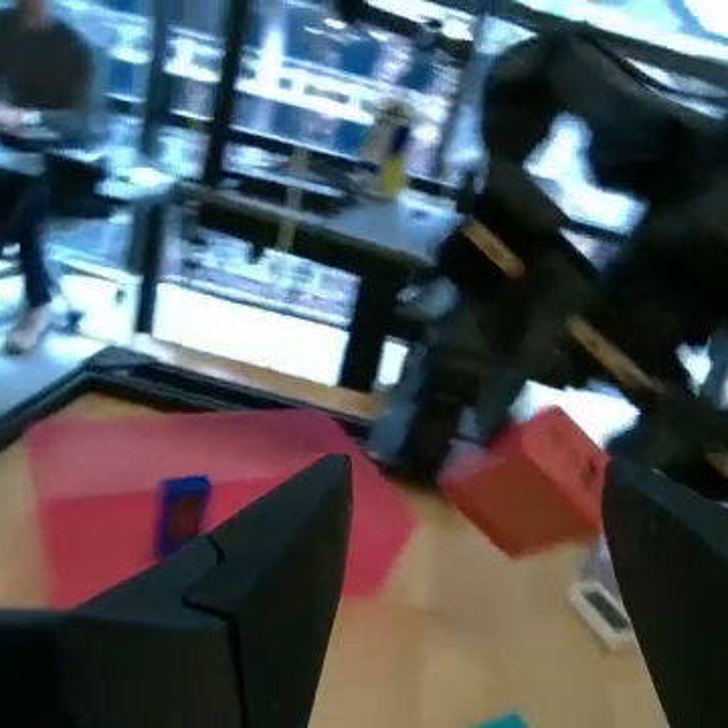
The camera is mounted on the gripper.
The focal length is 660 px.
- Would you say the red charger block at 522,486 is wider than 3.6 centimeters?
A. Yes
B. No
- A
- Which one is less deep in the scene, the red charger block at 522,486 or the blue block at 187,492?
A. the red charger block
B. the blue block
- A
